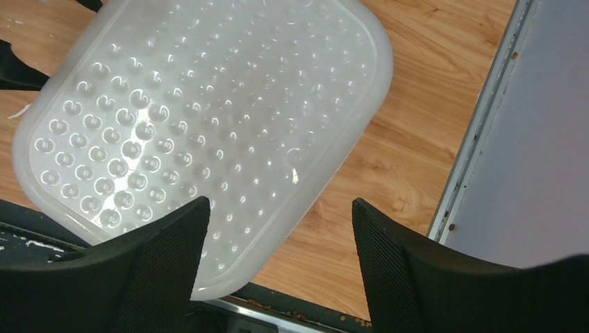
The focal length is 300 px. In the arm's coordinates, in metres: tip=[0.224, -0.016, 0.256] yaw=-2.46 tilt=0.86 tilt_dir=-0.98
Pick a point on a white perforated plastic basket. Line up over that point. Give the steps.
White perforated plastic basket: pixel (209, 98)
Where the gripper would land: (273, 188)
Offset right in the picture ≈ -0.051 m
Offset up in the picture ≈ 0.072 m
Picture right, in the arm's axes = (cos(yaw), sin(yaw)) = (cos(-2.46), sin(-2.46)) = (-0.777, -0.630)
Picture up, in the arm's axes = (-sin(yaw), cos(yaw)) = (0.630, -0.777)
Move = offset right × picture right + offset up × picture up = -0.051 × (-0.777, -0.630) + 0.072 × (0.630, -0.777) = (0.085, -0.024) m
New position = tip + move = (0.224, -0.016) + (0.085, -0.024) = (0.309, -0.040) m
Distance to move = √(0.085² + (-0.024)²) = 0.088 m
Lined up before moving (within 0.02 m)? 0.088 ≥ 0.02, so no
